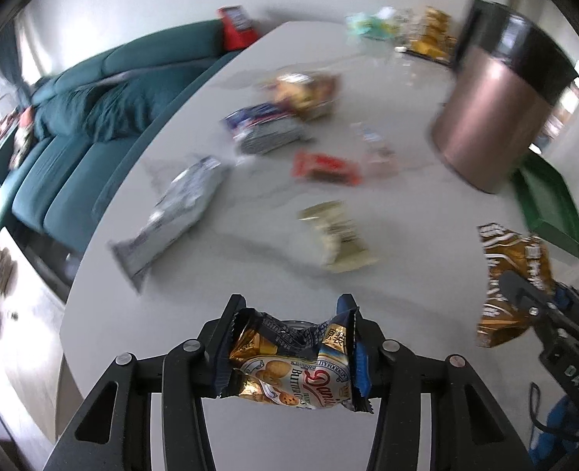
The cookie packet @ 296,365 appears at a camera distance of 3.0 in.
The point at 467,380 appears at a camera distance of 1.9 in.
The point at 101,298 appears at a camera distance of 6.2 in.
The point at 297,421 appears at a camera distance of 5.0 in.
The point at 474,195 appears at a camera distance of 9.0 in.
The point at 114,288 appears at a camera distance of 6.4 in.
